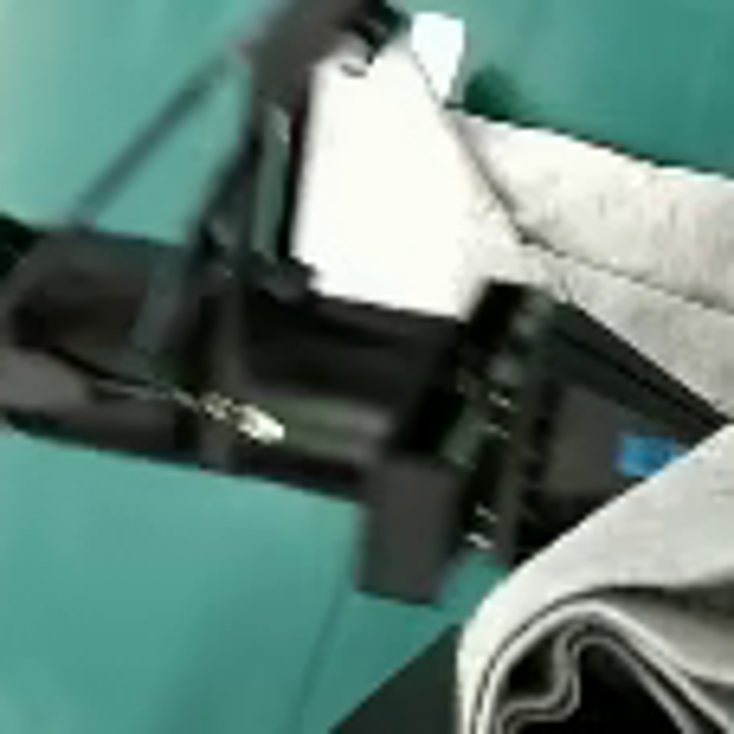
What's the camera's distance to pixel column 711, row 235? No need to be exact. 0.48 m
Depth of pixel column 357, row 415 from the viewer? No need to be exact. 0.38 m
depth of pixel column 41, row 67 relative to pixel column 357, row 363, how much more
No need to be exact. 0.44 m
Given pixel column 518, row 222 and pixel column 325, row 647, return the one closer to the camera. pixel column 518, row 222
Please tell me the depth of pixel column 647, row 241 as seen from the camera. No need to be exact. 0.50 m
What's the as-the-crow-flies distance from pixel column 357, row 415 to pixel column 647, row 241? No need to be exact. 0.16 m
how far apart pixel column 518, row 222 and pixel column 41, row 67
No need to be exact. 0.39 m
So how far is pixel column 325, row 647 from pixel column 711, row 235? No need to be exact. 0.26 m
